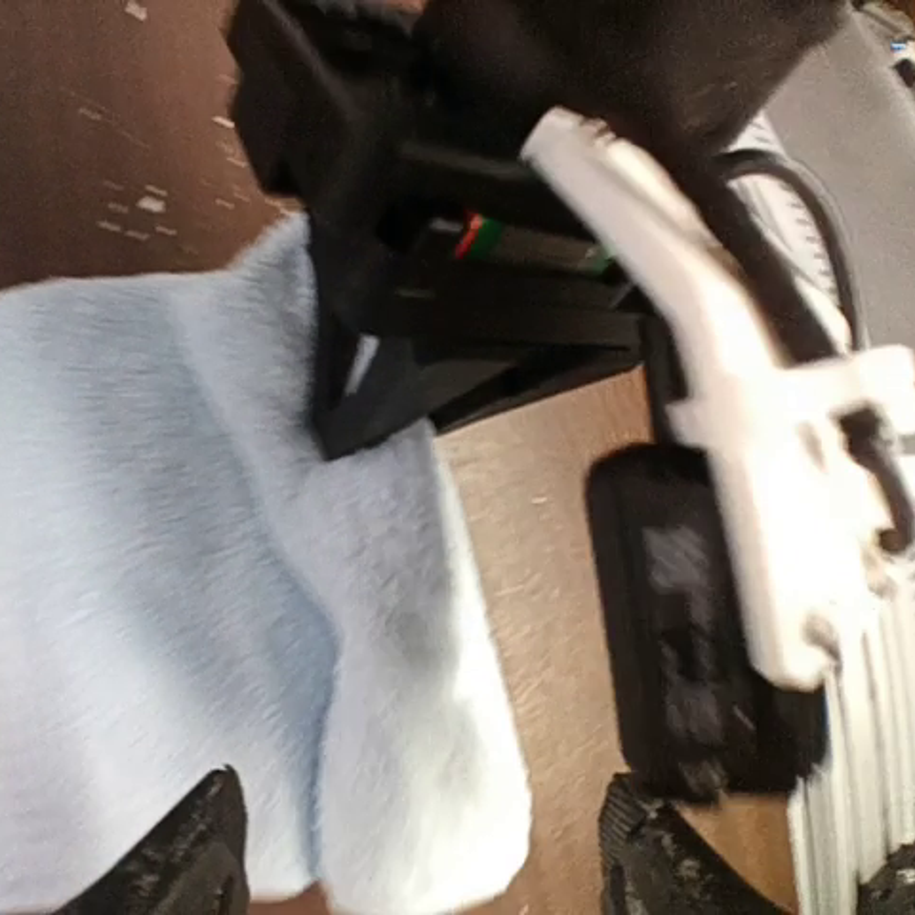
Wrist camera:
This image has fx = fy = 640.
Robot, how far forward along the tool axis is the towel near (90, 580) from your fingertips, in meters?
Looks like 0.063 m.
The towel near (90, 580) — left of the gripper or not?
Yes
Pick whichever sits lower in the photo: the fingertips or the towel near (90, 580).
The fingertips are lower in the photo.
